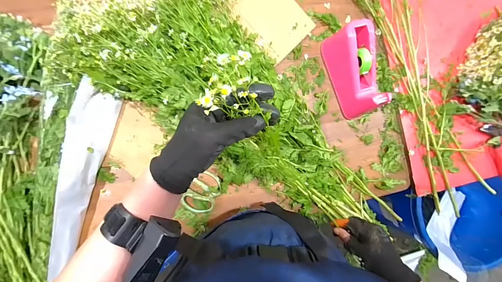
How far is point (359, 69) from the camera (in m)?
0.511
